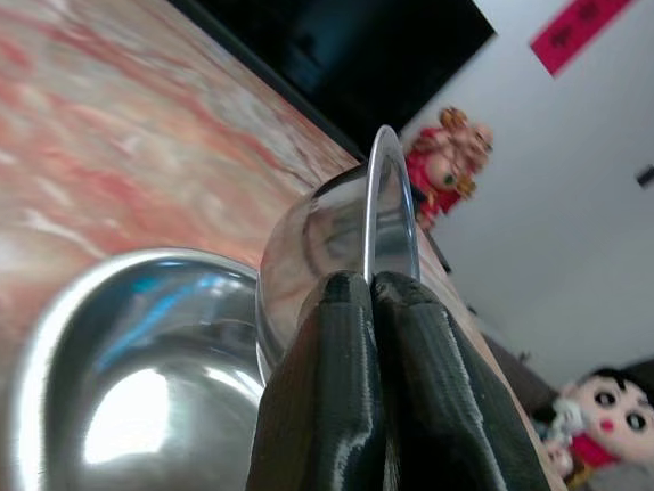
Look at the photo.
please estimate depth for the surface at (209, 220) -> Around 13.6 inches.
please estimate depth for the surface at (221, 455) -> Around 7.5 inches.
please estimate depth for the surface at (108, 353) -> Around 6.9 inches.
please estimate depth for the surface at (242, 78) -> Around 29.6 inches.
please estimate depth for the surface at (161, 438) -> Around 6.9 inches.
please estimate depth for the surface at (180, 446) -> Around 7.1 inches.
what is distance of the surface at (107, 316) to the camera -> Around 6.7 inches.
